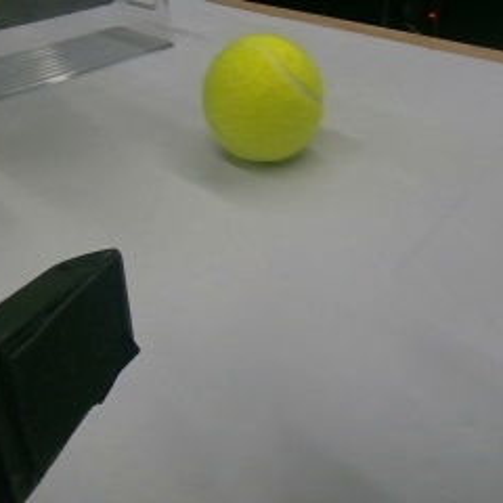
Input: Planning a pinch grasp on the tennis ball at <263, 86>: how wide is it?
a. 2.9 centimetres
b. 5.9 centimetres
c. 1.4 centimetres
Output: b.
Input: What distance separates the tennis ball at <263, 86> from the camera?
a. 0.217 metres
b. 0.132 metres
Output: a.
